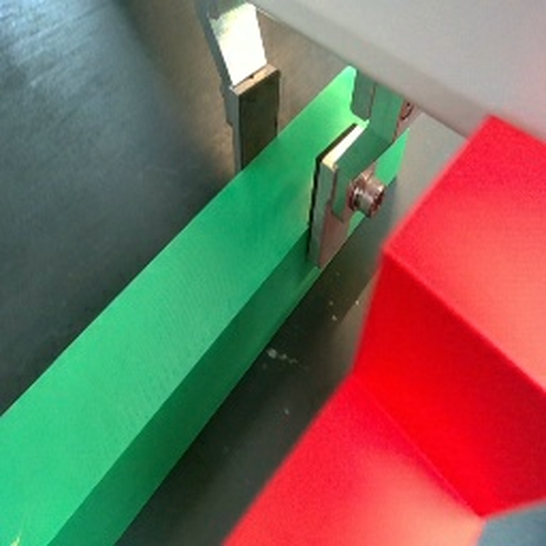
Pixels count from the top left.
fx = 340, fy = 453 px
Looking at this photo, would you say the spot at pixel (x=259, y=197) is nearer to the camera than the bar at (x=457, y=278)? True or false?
false
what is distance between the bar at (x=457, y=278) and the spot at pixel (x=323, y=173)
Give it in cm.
7.4 centimetres
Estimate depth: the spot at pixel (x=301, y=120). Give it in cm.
16.2 centimetres
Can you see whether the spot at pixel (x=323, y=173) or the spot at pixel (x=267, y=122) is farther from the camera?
the spot at pixel (x=267, y=122)
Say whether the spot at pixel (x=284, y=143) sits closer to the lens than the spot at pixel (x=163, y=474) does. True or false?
false
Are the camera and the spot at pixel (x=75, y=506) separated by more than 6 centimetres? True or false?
true
